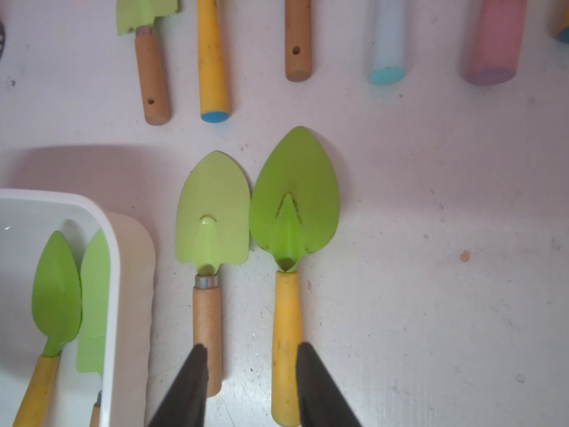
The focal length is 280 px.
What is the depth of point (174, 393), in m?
0.072
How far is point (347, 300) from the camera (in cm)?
21.4
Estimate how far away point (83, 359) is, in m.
0.263
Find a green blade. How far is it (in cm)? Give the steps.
Position in the image: (294, 205)
Edge pixels: (253, 238), (331, 166)
Apparent span = sqrt((331 - 253)^2 + (238 - 166)^2) = 106 px
Actual span ≈ 8.0 cm
Distance from the camera = focal length * actual span / apparent span = 280 * 8.0 / 106 = 21.1 cm
